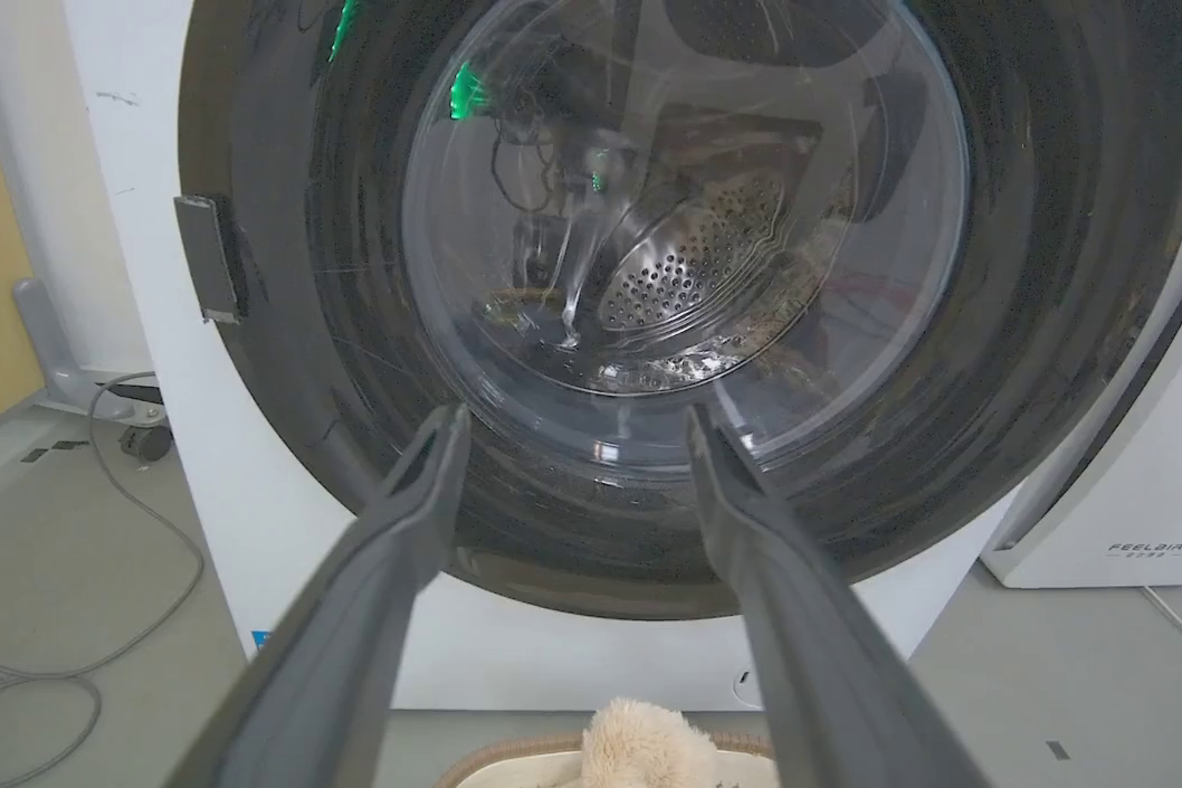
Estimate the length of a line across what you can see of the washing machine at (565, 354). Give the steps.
Physical size ≈ 55.2 cm
Endpoints: (153, 354), (1127, 354)
Apparent size = 1127 - 153 = 974 px
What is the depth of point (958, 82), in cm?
26.4
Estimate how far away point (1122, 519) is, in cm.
66.3
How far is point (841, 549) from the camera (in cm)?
36.1
